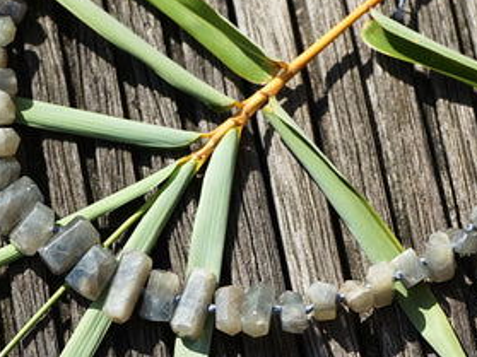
Operator: Need the gray stone bead at pixel (127, 286)'s length. Report lengths in metres. Digits only.
Robot: 0.020
